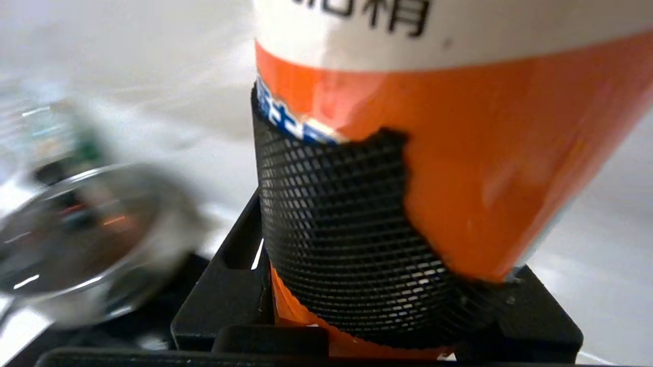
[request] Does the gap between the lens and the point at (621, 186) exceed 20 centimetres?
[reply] yes
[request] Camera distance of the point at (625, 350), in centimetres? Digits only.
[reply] 35.6
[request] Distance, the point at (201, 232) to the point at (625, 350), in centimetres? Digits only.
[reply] 61.9
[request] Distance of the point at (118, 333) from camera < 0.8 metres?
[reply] yes
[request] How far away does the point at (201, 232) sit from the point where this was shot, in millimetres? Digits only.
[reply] 613
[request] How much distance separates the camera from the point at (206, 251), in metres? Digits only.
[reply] 0.584
